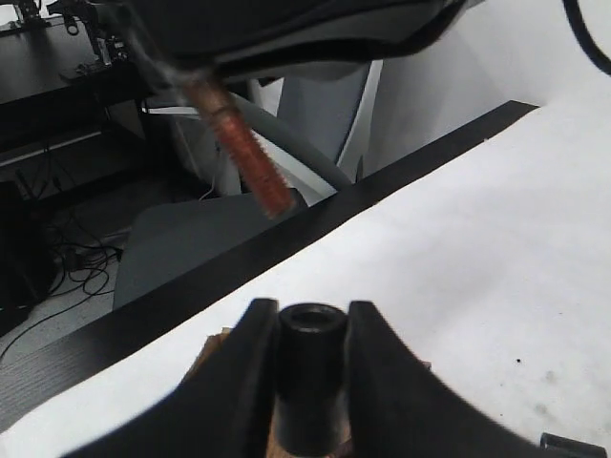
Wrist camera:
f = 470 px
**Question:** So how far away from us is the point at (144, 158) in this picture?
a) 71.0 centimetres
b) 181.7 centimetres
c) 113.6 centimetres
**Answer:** b) 181.7 centimetres

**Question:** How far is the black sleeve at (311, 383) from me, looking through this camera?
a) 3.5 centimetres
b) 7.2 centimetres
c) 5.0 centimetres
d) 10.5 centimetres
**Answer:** d) 10.5 centimetres

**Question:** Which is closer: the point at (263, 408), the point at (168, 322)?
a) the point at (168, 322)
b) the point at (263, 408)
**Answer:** b) the point at (263, 408)

